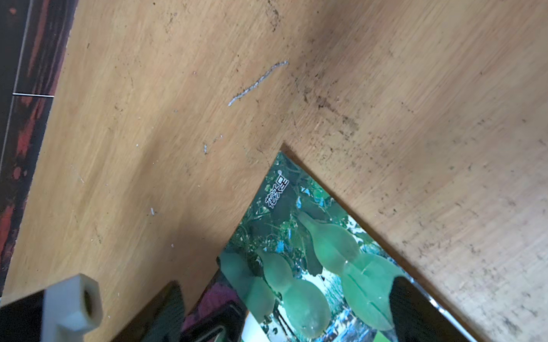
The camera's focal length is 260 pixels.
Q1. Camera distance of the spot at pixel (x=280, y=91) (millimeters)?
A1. 187 millimeters, roughly.

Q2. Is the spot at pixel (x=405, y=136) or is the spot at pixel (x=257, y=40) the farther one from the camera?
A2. I'd go with the spot at pixel (x=257, y=40).

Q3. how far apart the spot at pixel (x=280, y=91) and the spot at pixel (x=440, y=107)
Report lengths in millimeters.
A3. Best guess: 102 millimeters.

